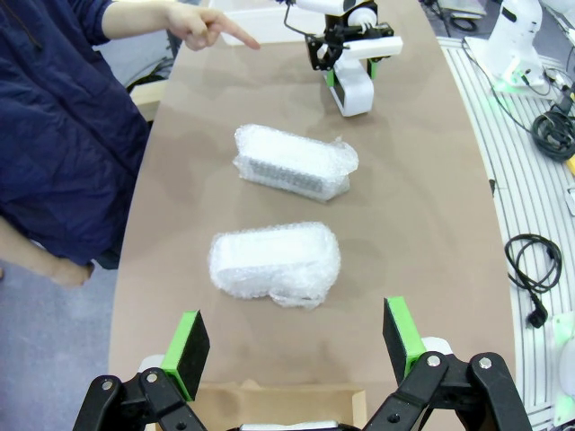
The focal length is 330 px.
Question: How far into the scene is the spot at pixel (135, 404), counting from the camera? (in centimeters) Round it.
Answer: 9

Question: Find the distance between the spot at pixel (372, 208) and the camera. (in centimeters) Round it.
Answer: 47

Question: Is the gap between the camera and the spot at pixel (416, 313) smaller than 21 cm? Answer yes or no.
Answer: No.

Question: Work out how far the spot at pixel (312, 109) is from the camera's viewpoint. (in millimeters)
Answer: 552

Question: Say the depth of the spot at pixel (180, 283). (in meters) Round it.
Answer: 0.45

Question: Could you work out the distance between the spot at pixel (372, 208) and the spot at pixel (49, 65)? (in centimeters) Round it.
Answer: 55

